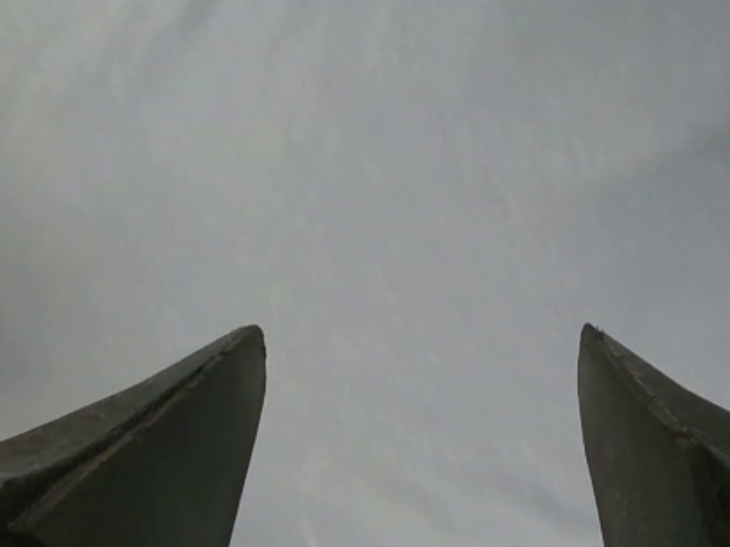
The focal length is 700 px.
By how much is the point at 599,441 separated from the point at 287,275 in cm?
21.1

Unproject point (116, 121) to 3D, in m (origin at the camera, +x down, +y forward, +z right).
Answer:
(-0.071, 0.338, -0.116)

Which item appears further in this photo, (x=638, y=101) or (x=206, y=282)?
(x=206, y=282)

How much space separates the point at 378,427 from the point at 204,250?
0.114 meters

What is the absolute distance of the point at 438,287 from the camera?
0.287m

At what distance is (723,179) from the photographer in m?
0.231

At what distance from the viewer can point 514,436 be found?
0.945ft

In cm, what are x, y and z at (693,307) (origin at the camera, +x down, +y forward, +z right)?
(1.3, 24.5, 12.1)

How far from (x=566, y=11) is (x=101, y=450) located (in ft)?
0.717

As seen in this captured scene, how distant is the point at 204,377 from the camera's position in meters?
0.118

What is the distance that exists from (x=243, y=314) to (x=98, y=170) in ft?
0.330

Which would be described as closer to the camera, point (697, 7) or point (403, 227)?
point (697, 7)

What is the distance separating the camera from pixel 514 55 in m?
0.253

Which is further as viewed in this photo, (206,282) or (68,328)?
(68,328)

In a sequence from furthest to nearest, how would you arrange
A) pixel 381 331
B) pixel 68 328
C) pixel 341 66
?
pixel 68 328
pixel 381 331
pixel 341 66

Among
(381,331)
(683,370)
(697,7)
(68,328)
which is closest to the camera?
(697,7)

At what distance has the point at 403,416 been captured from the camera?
0.309 meters

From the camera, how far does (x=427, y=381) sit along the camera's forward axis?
0.300 metres

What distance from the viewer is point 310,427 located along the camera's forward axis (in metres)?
0.331

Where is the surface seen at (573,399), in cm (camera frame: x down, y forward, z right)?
(5.1, 27.4, 8.4)

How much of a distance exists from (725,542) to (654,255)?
197 millimetres

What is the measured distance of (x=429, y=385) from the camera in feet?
0.983

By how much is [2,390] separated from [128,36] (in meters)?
0.218
